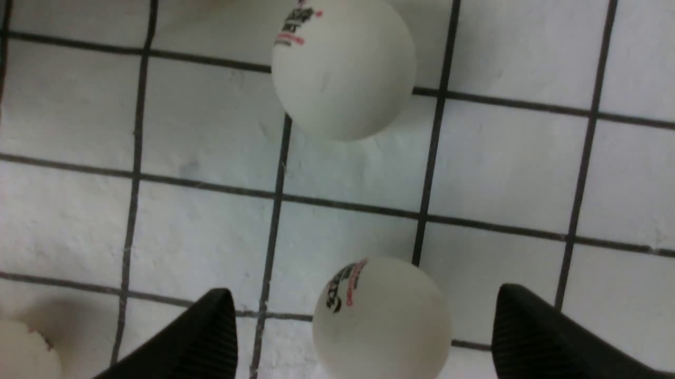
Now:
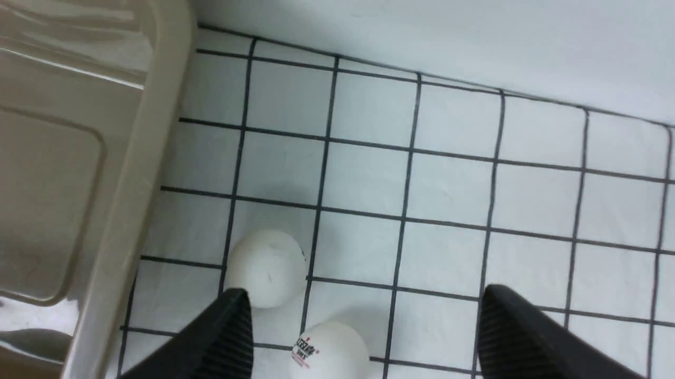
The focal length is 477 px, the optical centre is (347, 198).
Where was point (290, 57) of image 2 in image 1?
out of view
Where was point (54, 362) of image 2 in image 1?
out of view
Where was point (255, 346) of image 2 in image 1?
[220, 70]
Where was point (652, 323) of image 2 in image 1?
out of view
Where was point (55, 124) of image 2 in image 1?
out of view
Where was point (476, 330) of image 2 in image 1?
[601, 42]
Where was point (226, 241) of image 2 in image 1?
out of view
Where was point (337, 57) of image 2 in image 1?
out of view
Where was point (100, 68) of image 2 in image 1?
out of view
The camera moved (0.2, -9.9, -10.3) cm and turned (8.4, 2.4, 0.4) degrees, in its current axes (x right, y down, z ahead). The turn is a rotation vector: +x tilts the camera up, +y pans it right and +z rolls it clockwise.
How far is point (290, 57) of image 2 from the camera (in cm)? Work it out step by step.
Match in image 1: out of view, so can't triangulate
Estimated depth: about 26.9 cm
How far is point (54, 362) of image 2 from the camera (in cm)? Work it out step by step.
Match in image 1: out of view, so can't triangulate
Estimated depth: about 25.5 cm
